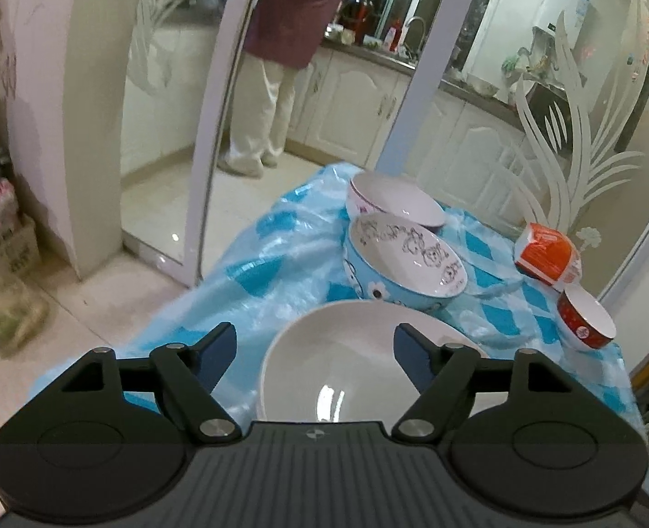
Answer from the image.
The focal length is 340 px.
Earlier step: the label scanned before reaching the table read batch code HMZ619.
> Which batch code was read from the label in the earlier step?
The batch code read from the label was HMZ619.
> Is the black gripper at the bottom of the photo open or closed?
Open
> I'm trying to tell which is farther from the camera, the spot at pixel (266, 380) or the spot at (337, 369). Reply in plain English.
Between the spot at pixel (266, 380) and the spot at (337, 369), the greater distance from the camera belongs to the spot at (337, 369).
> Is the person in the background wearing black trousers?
No
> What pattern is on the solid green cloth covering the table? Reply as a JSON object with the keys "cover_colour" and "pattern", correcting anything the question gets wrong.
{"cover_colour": "blue and white, not solid green", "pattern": "checks"}
